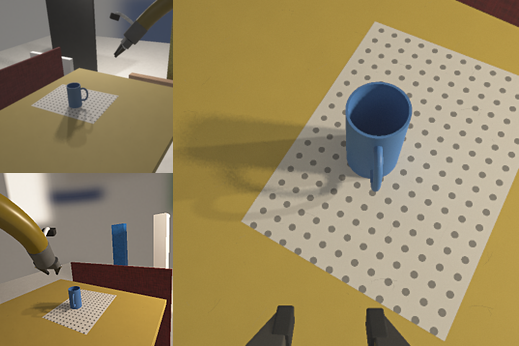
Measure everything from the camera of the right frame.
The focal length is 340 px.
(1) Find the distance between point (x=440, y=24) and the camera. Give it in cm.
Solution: about 56 cm
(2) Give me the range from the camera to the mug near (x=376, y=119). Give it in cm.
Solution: about 45 cm
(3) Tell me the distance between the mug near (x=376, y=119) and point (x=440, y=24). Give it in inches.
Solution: about 9 in
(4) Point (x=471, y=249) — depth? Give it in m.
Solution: about 0.42 m
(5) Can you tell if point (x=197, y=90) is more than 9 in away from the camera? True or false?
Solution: true
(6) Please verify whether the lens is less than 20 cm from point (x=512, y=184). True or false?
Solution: false
